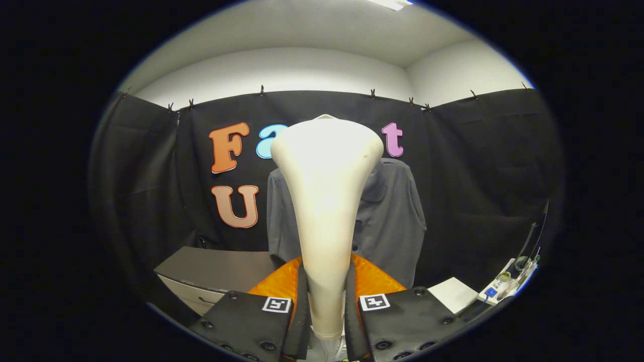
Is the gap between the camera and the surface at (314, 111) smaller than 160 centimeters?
Yes.
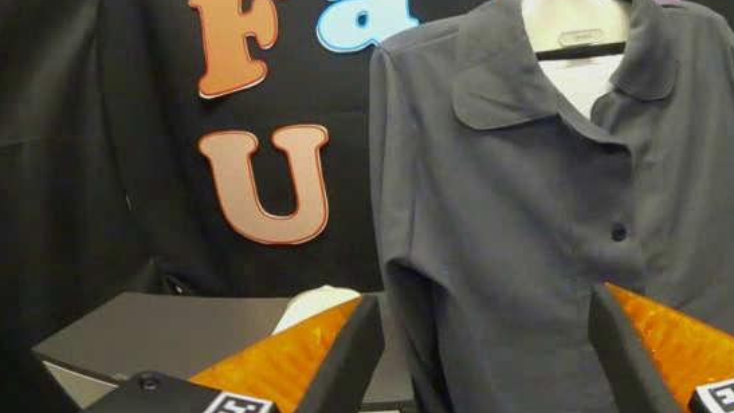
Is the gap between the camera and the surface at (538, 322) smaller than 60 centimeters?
Yes.
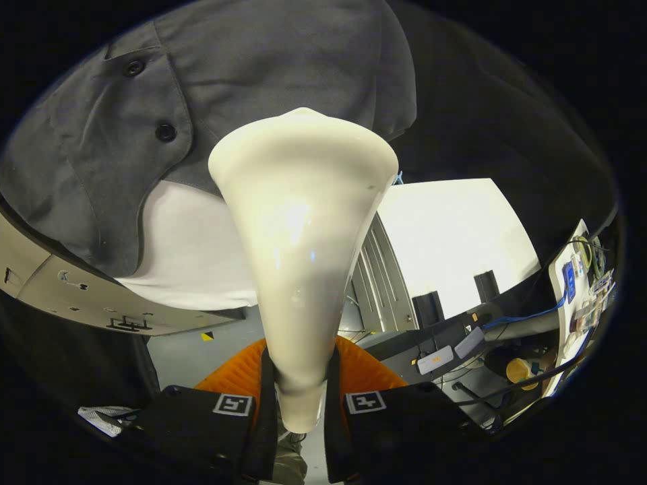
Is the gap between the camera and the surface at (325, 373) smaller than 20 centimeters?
Yes.
